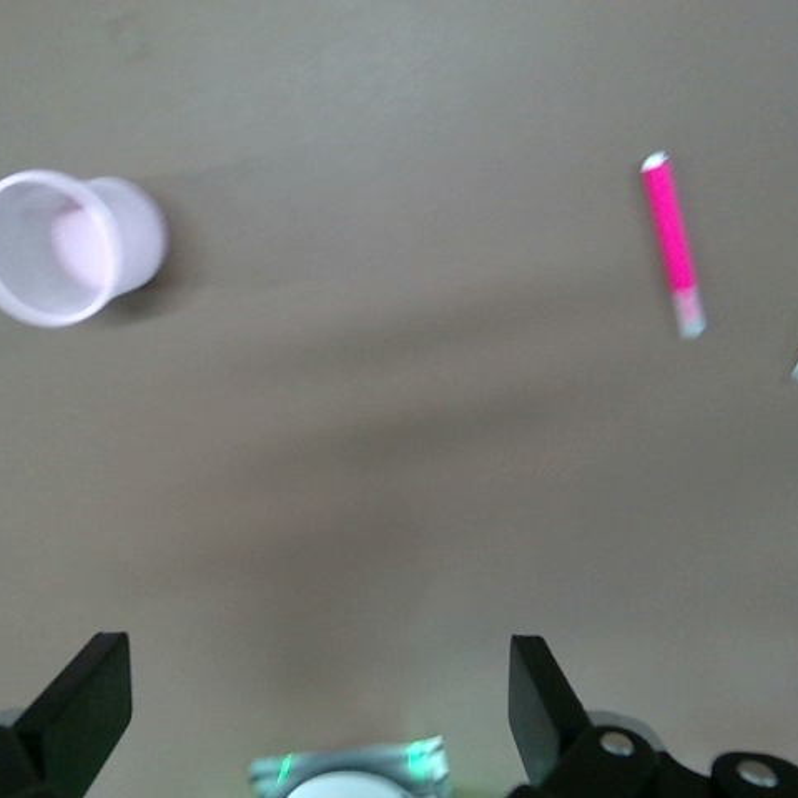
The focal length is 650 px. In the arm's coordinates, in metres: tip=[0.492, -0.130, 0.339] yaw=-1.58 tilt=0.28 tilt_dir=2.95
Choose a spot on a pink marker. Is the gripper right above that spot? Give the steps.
Pink marker: at (659, 182)
Where the gripper would land: (371, 325)
Gap right in the image ≈ 0.199 m
Gap up in the image ≈ 0.101 m
Image right, in the arm's axes = (cos(yaw), sin(yaw)) = (cos(-1.58), sin(-1.58)) = (-0.009, -1.000)
Image up, in the arm's axes = (-sin(yaw), cos(yaw)) = (1.000, -0.009)
Move = gap right × image right + gap up × image up = 0.199 × (-0.009, -1.000) + 0.101 × (1.000, -0.009) = (0.099, -0.200) m
Target = tip + move = (0.492, -0.130) + (0.099, -0.200) = (0.591, -0.330) m
Distance to move = √(0.099² + (-0.200)²) = 0.223 m
Lined up (within 0.02 m)? 0.223 ≥ 0.02, so no
